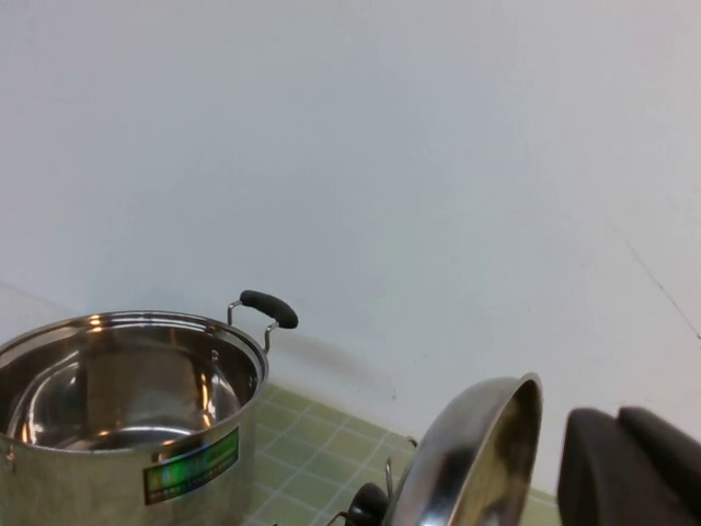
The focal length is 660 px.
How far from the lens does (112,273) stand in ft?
2.87

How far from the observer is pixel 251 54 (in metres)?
0.65

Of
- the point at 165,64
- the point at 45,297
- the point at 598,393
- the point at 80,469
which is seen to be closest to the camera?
the point at 80,469

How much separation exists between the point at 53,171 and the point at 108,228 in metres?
0.11

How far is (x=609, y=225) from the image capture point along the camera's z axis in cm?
52.3

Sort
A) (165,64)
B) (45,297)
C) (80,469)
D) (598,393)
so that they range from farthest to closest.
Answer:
1. (45,297)
2. (165,64)
3. (598,393)
4. (80,469)

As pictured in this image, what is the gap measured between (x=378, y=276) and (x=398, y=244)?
0.04 metres

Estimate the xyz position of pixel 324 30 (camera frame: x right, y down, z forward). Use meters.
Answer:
(-0.021, -0.224, 0.604)

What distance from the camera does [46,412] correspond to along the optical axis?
597mm

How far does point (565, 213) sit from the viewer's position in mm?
539

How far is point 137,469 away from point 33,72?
0.59m

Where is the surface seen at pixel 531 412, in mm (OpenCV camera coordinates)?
(116, 86, 423)

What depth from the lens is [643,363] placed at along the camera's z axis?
0.54 meters

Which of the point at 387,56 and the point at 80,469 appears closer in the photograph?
the point at 80,469

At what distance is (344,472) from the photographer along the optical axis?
0.66 meters

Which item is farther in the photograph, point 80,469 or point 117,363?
point 117,363

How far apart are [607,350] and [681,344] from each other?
0.185ft

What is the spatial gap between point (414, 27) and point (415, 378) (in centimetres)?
33.0

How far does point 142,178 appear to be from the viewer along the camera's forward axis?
31.04 inches

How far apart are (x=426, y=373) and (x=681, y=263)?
25.6cm

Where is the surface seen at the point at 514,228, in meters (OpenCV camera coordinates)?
(0.141, -0.042, 0.566)

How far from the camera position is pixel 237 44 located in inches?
25.93

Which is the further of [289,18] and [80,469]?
[289,18]
